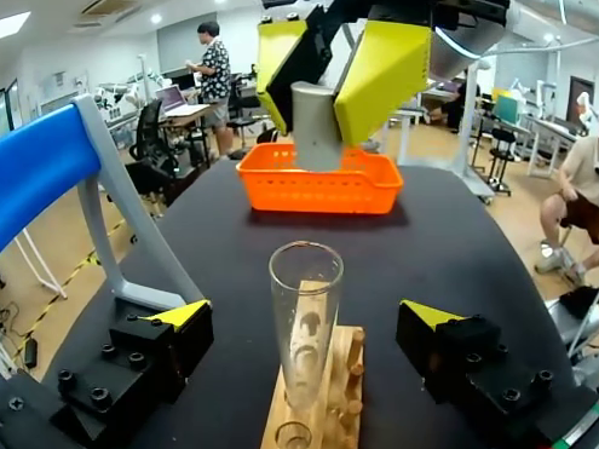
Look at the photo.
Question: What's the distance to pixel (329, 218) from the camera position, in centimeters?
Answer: 45.4 centimeters

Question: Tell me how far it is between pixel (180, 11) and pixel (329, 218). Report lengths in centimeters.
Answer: 546.1 centimeters

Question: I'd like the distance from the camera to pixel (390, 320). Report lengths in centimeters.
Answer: 27.7 centimeters

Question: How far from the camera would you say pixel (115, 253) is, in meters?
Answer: 1.555 meters

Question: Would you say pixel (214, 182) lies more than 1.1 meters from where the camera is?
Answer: No

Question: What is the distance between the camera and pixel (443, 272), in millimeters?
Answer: 328 millimeters

